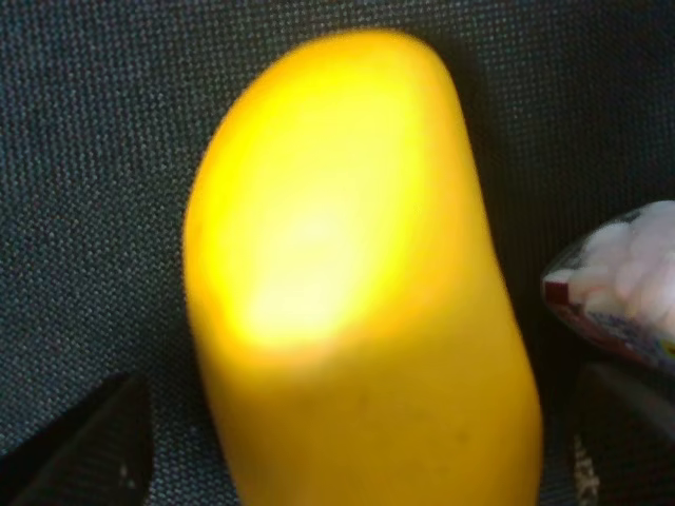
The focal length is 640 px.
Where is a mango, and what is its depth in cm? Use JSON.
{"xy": [364, 366], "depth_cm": 10.3}
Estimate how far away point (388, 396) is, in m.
0.103
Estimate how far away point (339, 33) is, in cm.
15.2
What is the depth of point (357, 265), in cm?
10.3
